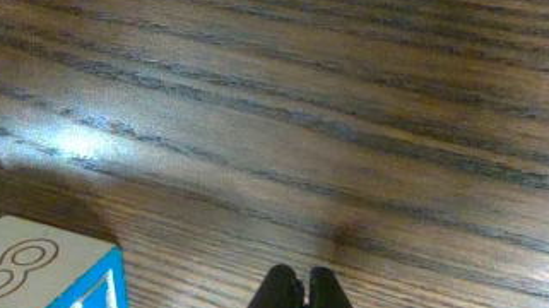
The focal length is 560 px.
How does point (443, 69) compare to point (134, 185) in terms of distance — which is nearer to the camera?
point (443, 69)

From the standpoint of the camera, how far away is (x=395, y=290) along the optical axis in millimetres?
99

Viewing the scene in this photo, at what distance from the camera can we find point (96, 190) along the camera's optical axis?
0.387 feet

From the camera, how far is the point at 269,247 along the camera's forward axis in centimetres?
10.6

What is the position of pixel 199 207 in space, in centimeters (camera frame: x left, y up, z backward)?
(1.4, -1.0, -10.9)

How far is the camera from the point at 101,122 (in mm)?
110

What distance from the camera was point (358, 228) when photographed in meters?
0.10

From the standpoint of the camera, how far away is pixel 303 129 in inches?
3.67

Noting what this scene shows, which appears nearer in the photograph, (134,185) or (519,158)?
(519,158)

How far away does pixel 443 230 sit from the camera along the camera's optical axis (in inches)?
3.56

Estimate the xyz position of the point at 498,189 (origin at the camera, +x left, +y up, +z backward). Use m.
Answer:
(-0.034, -0.005, -0.084)

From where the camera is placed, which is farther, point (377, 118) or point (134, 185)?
point (134, 185)

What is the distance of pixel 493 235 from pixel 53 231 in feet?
0.30

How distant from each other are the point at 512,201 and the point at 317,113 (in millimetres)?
33

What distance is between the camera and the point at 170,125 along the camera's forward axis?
10.4cm

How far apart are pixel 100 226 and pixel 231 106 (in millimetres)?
45

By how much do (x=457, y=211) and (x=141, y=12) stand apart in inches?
2.48

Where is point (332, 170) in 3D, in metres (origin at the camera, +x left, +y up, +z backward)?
(-0.010, -0.003, -0.094)

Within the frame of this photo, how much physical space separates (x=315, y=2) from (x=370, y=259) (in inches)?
1.78

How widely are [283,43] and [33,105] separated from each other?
5.8 centimetres

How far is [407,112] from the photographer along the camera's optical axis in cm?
8.5
